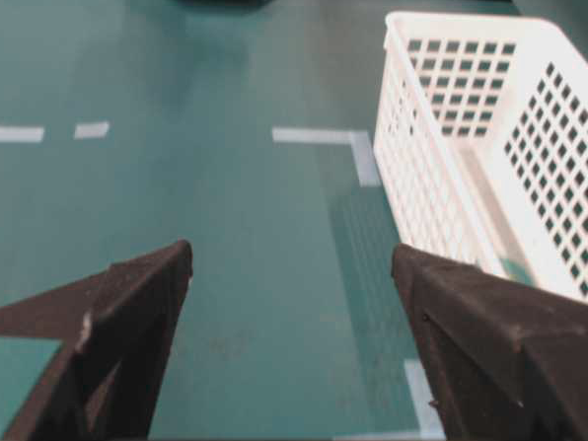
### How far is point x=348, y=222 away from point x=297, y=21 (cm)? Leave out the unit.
31.9

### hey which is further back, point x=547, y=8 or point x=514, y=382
point x=547, y=8

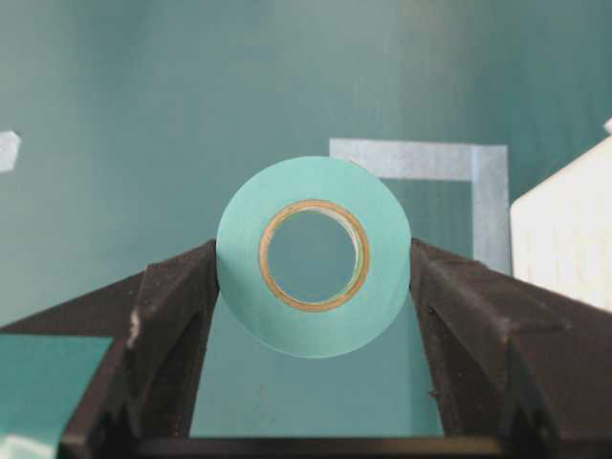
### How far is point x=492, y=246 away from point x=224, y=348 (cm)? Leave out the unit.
13.6

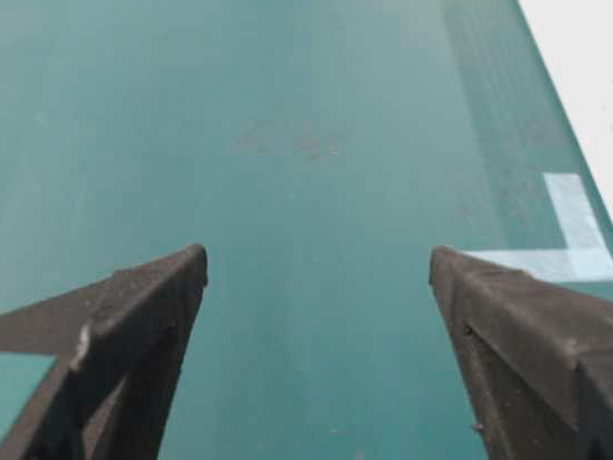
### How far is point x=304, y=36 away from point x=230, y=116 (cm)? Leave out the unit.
8.4

